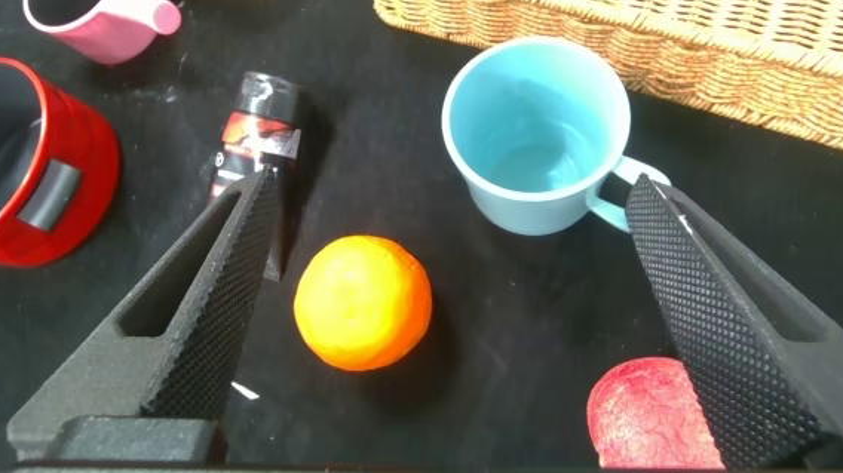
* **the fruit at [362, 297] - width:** 6.7 centimetres
